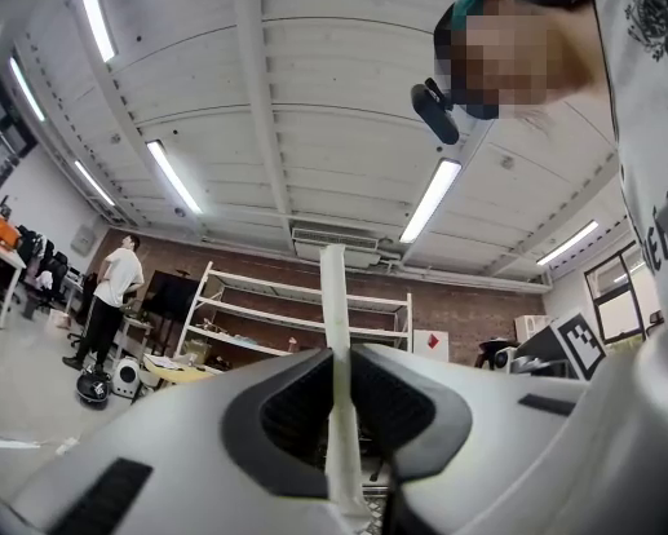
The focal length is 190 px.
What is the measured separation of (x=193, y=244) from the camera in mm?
2893

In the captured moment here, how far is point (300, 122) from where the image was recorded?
1.300 meters

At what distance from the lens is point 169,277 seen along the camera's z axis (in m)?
2.295

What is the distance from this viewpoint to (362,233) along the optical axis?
7.822ft

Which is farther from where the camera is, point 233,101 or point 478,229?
point 478,229

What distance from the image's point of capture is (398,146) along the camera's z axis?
1.392 metres

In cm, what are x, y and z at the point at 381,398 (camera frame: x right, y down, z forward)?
(2.4, 6.7, 8.8)

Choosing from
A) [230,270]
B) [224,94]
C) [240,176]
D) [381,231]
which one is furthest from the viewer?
[230,270]

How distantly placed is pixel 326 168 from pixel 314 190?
1.086 feet

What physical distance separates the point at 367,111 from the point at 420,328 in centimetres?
260.9

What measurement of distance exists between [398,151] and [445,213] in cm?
95.5

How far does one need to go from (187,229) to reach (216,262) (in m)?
0.926

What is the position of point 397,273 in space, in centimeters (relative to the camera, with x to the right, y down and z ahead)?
(90.8, 8.9, 271.9)

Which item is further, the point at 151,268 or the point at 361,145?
the point at 151,268

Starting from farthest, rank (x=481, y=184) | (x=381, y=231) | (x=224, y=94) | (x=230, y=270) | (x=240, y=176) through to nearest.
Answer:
(x=230, y=270), (x=381, y=231), (x=240, y=176), (x=481, y=184), (x=224, y=94)

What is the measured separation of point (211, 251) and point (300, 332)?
79.48 inches

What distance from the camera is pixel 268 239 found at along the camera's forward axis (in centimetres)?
297.8

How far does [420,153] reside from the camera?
1402 millimetres

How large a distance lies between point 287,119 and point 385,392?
1.777m

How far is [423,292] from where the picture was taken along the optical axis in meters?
2.770

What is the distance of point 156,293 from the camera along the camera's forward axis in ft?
7.130

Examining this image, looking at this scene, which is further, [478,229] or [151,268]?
[151,268]

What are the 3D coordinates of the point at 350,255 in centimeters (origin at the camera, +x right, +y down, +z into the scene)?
(22.0, -15.9, 251.2)
